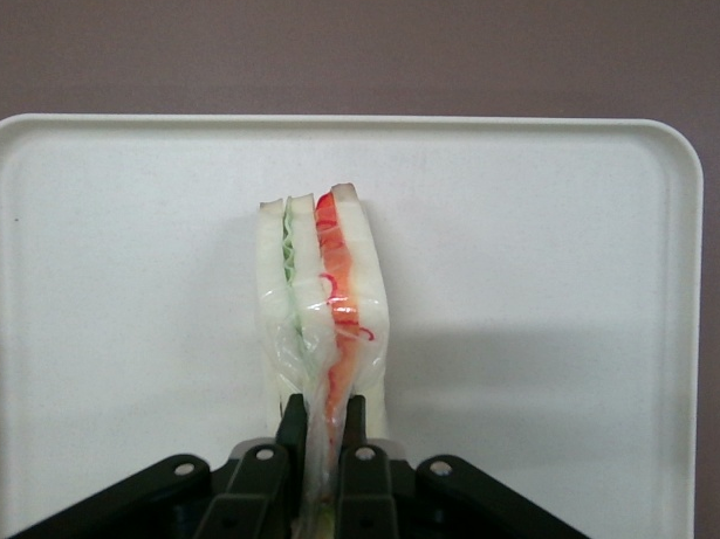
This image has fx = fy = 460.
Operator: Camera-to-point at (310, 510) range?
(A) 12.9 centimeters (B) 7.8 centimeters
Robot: A
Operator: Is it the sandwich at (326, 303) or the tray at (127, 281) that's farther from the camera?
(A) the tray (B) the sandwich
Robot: A
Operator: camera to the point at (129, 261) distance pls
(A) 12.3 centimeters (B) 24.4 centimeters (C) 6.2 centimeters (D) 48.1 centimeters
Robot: B
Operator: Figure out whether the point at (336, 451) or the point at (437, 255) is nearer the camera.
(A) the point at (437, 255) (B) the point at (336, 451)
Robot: B
